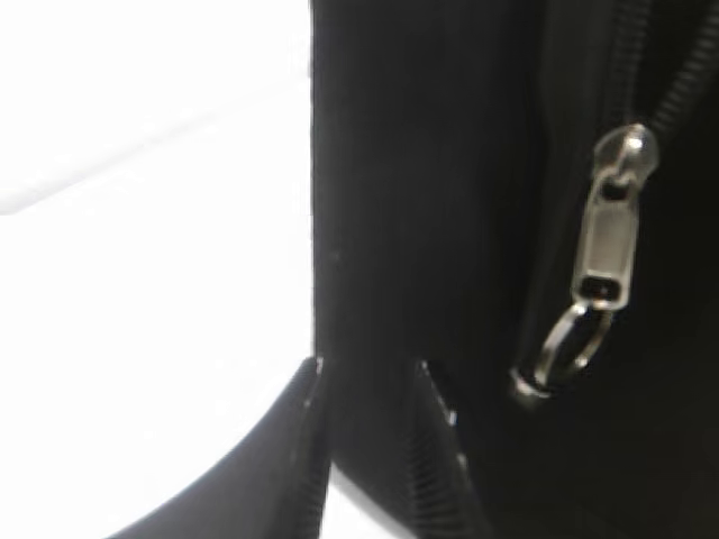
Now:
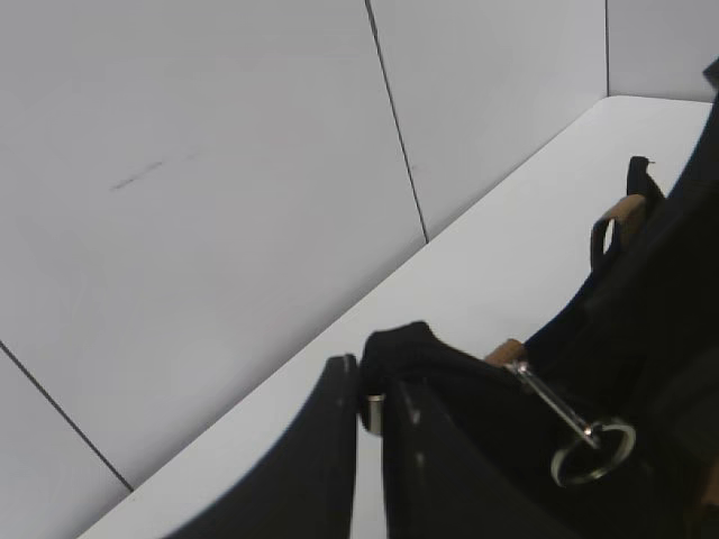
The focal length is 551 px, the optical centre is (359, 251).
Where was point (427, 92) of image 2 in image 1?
out of view
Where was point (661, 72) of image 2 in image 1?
out of view
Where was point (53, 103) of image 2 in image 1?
out of view
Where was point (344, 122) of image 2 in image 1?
out of view
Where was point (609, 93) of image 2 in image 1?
out of view
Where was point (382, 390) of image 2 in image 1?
on the gripper
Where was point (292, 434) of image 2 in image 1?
on the gripper
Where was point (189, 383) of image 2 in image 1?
out of view
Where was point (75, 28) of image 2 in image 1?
out of view
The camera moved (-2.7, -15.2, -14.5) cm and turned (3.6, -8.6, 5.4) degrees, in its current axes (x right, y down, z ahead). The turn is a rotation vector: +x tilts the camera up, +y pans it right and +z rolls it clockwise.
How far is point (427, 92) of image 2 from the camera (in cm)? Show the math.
Match in image 1: out of view, so can't triangulate
Depth by eye ≈ 61.7 cm
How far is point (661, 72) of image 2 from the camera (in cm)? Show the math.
Match in image 1: out of view, so can't triangulate
Depth by eye ≈ 79.2 cm
